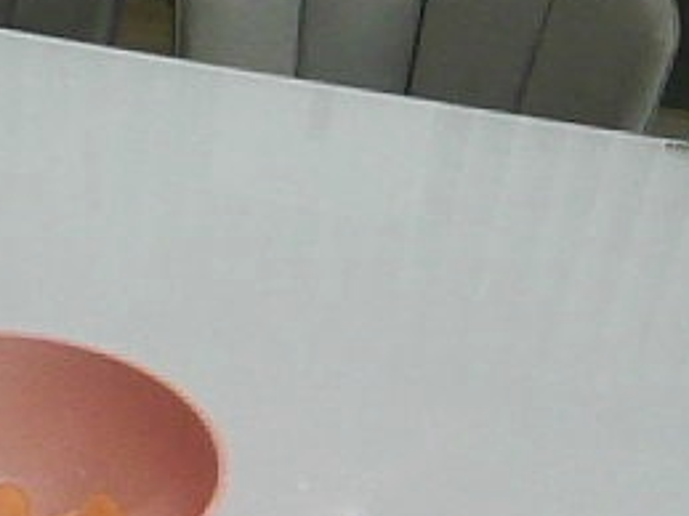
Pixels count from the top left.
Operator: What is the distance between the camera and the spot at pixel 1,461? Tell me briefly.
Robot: About 40.9 cm from the camera.
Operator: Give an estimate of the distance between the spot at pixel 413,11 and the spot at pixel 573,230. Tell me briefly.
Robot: It's about 68.6 cm.
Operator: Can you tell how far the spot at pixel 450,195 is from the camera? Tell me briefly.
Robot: I'd say 77.0 cm.
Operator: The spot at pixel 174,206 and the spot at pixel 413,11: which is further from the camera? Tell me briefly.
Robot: That's the spot at pixel 413,11.
